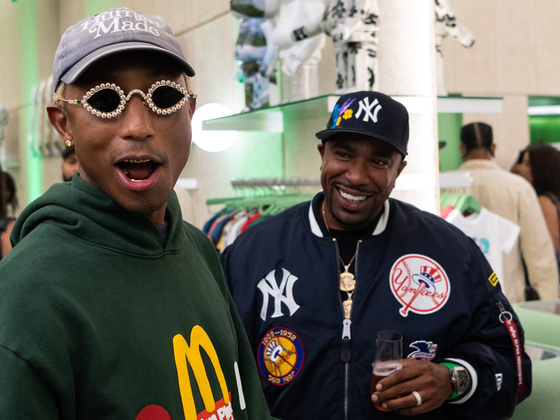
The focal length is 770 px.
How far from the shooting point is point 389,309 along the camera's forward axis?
181cm

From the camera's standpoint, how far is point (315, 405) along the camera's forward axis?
1.79 m

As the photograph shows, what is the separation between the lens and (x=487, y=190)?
2816mm

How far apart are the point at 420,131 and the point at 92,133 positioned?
6.82 feet

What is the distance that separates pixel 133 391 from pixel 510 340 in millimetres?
1122

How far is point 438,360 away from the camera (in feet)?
5.92

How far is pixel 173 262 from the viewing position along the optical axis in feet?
4.00

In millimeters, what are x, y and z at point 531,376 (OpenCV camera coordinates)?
(649, 428, 2005)

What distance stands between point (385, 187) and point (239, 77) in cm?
229

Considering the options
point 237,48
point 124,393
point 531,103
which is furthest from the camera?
point 237,48

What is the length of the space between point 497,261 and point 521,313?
203 mm

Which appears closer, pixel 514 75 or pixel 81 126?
pixel 81 126

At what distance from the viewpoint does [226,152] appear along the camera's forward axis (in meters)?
4.77

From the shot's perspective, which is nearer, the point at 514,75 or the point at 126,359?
the point at 126,359

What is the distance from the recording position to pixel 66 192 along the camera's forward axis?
115 centimetres

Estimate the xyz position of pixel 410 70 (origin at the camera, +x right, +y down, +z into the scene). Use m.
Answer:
(0.53, -0.57, 3.11)

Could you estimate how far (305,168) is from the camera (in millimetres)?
3871

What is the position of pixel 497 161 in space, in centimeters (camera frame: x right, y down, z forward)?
(79, -18, 277)

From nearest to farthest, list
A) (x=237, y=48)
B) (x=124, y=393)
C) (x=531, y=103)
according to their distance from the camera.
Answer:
(x=124, y=393) → (x=531, y=103) → (x=237, y=48)

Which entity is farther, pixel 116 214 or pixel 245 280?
pixel 245 280

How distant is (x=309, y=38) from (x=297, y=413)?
1878 mm

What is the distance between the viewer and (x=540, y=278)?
2.64 m

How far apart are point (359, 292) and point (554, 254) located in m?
1.03
